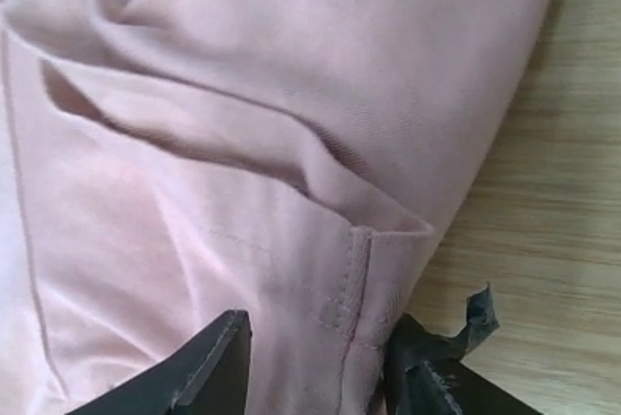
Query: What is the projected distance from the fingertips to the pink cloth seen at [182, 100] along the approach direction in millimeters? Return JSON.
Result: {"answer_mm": 61}
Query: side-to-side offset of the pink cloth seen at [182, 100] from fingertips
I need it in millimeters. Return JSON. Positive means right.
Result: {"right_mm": -38}
